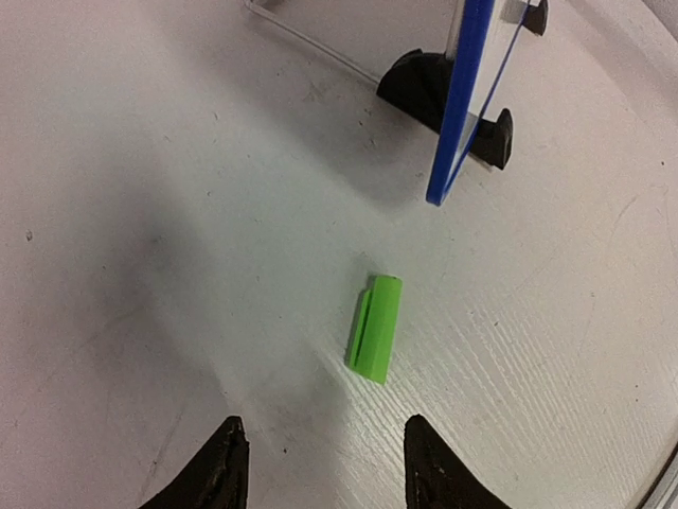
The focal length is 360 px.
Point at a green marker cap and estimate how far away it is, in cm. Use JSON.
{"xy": [375, 328], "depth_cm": 13.8}
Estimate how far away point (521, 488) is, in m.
0.132
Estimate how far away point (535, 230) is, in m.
0.168
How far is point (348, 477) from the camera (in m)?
0.127
